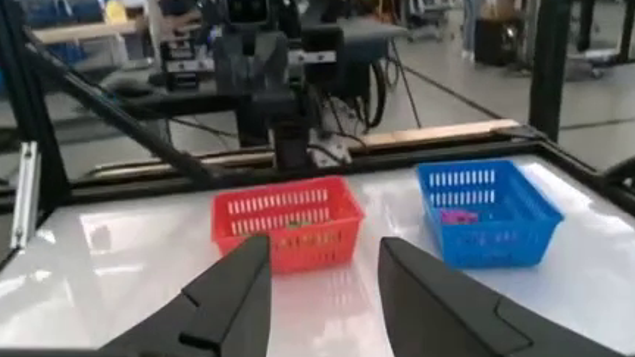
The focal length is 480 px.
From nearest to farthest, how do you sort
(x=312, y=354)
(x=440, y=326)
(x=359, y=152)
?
(x=440, y=326) < (x=312, y=354) < (x=359, y=152)

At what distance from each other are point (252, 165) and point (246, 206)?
0.19 meters

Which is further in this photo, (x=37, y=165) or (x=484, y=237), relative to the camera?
(x=37, y=165)

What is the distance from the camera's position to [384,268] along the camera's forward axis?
10.1 centimetres

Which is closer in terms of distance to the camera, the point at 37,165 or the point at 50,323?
the point at 50,323

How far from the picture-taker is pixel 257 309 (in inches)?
3.30

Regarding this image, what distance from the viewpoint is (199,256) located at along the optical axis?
546 mm

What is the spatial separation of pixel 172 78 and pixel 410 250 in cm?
47.1

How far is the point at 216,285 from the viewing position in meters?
0.08

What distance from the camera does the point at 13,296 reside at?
48.8 centimetres

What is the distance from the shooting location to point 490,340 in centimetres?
6.3

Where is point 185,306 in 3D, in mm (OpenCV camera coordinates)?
(-20, 19, 69)

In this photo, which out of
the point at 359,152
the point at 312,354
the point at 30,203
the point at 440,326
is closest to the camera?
the point at 440,326

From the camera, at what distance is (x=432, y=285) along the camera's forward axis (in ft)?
0.27

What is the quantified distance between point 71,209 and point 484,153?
2.093 ft

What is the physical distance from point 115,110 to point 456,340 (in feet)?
2.10

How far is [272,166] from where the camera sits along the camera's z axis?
2.450ft

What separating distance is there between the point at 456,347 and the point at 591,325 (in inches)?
16.62

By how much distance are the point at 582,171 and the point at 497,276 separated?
27.4cm

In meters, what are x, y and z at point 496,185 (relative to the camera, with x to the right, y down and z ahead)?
(0.215, 0.009, 0.594)

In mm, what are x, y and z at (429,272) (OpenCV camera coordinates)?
(20, 17, 86)

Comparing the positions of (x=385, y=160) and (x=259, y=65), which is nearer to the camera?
(x=259, y=65)

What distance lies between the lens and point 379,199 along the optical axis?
2.154 feet
